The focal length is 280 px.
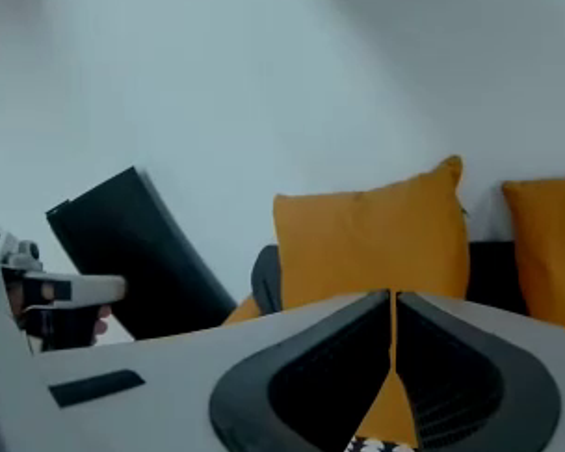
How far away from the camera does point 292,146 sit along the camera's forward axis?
553mm

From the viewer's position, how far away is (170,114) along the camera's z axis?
0.790m

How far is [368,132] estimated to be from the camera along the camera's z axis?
16.62 inches

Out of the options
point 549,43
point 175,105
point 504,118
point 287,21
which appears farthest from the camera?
point 175,105

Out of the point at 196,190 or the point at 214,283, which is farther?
the point at 214,283

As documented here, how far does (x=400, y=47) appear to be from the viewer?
12.07 inches

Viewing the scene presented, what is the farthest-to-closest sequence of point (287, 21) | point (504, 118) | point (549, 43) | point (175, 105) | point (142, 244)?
point (142, 244), point (175, 105), point (287, 21), point (504, 118), point (549, 43)

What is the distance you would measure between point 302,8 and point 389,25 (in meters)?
0.154

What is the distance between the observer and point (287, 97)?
49.3cm

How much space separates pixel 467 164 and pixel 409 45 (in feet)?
0.642

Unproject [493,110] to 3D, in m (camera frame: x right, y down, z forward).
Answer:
(0.265, -0.146, 0.269)

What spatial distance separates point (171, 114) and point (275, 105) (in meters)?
0.406

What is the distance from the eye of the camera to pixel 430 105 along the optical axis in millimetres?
326

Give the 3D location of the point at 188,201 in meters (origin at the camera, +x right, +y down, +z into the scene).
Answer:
(-0.324, -0.076, 1.021)

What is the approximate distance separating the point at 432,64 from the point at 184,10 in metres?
0.555

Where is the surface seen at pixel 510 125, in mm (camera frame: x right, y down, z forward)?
(288, -125, 263)

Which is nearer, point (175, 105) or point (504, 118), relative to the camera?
point (504, 118)

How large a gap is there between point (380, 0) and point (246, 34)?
0.274 m

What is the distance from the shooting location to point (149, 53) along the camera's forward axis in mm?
706

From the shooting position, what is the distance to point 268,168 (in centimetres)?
64.1

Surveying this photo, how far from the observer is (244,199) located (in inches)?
30.80

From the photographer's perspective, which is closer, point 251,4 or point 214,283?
point 251,4

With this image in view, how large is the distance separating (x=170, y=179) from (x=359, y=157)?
765mm
